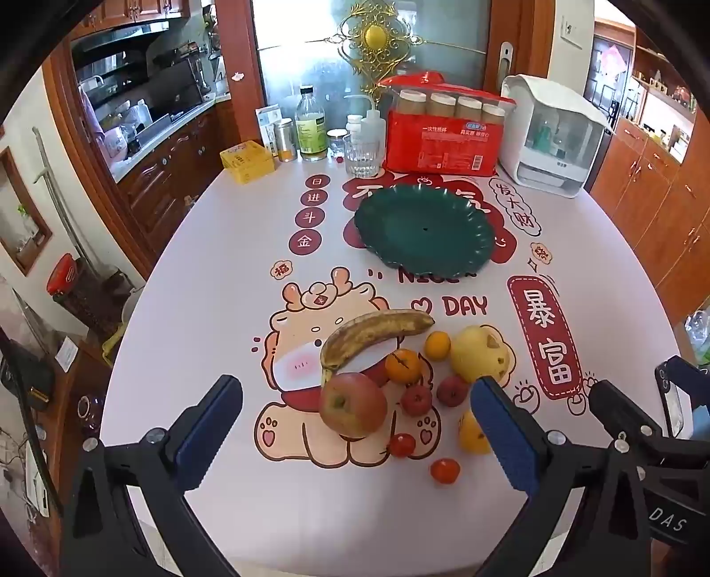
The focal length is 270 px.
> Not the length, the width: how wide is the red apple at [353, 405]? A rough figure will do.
0.07 meters
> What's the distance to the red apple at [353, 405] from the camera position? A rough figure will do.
0.24 meters
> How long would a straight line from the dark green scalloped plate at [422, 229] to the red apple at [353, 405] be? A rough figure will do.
0.32 meters
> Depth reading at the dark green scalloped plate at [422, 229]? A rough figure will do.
0.45 meters
